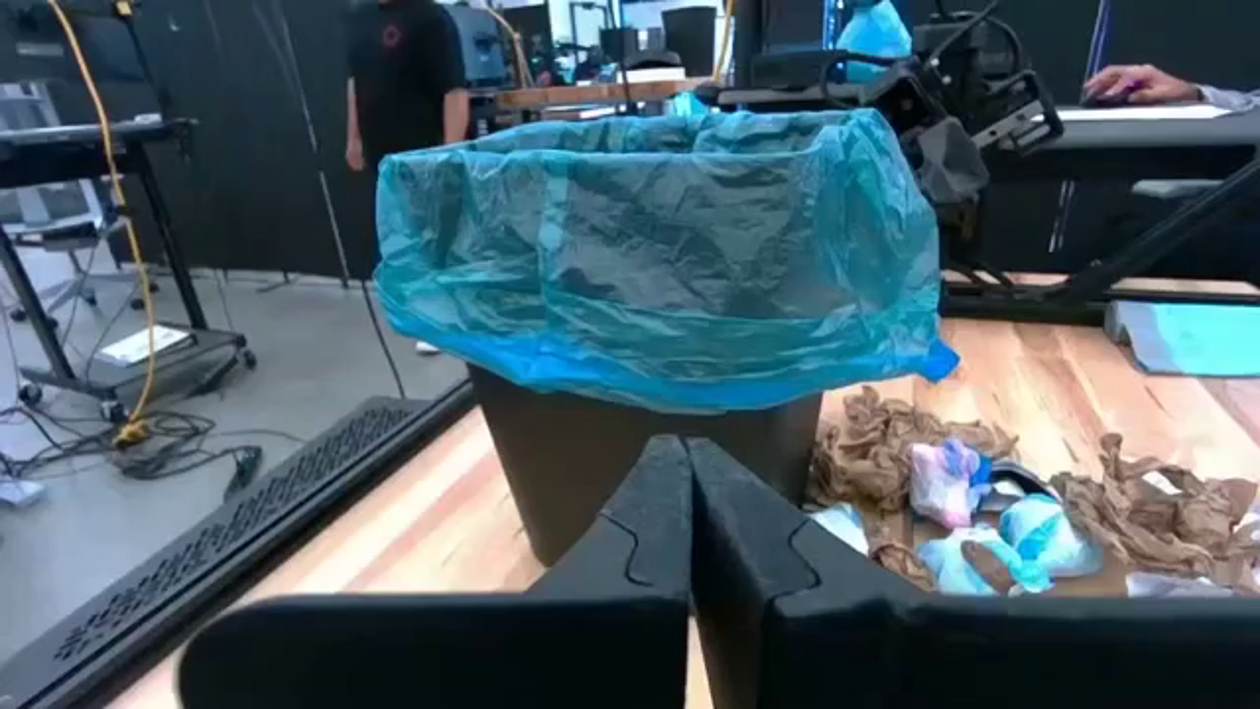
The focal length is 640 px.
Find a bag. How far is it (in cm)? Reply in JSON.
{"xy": [652, 247], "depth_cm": 21.2}
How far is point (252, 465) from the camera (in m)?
1.91
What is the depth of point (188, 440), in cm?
209.9
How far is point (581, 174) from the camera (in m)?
0.21
